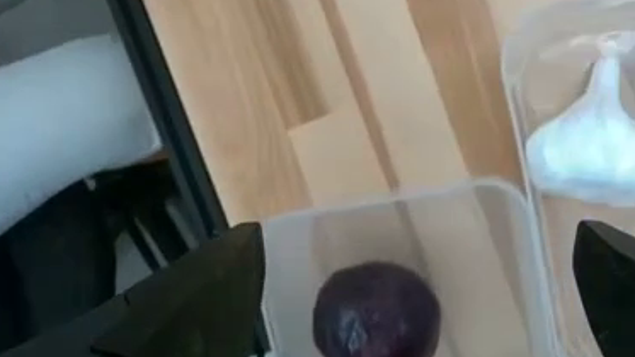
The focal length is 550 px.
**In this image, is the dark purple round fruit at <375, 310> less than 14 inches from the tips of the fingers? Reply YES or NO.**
YES

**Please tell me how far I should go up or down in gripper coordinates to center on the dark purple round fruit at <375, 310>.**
down by 4.3 inches

